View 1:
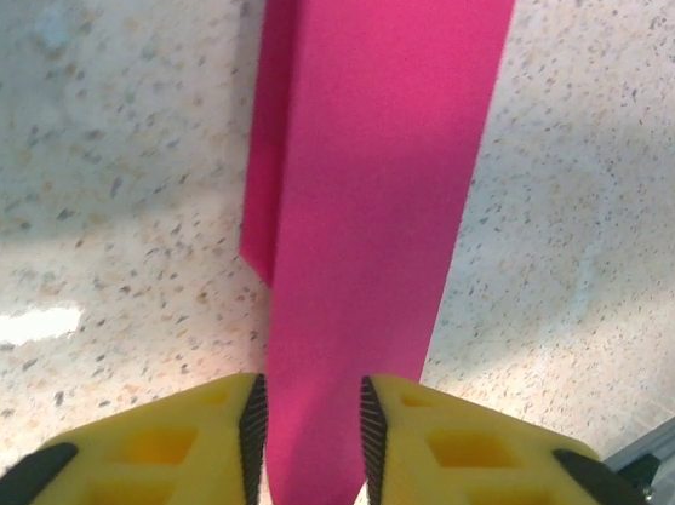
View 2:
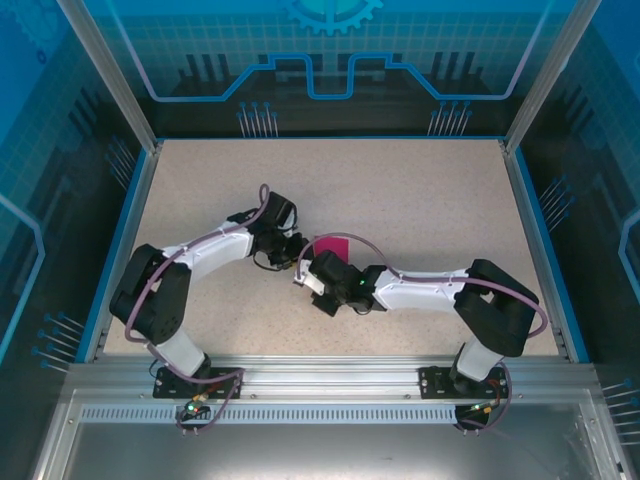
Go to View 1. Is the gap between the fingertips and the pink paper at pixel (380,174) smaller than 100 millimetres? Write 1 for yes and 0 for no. 1
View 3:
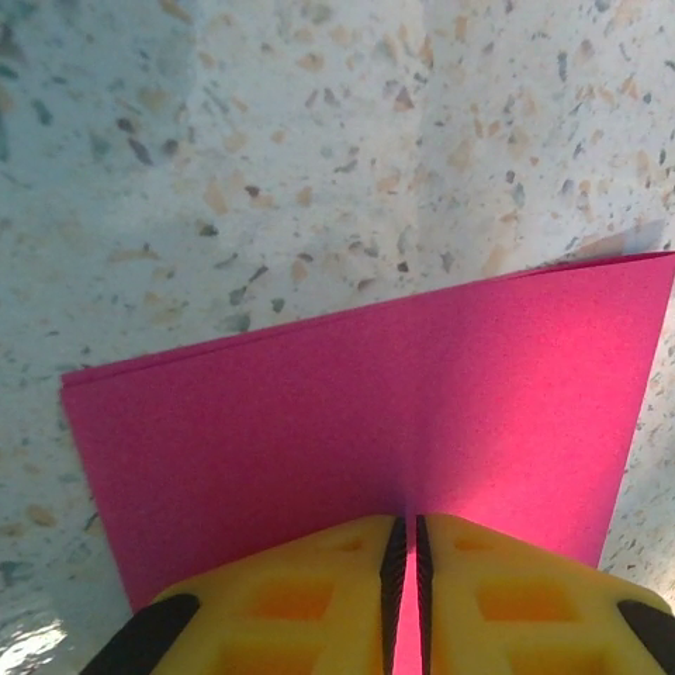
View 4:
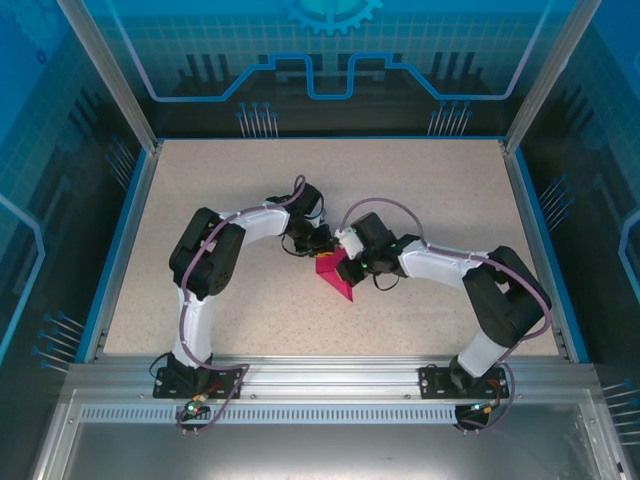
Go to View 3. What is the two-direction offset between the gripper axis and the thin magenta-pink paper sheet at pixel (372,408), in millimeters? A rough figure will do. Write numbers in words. left five millimetres, then up twenty-nine millimetres
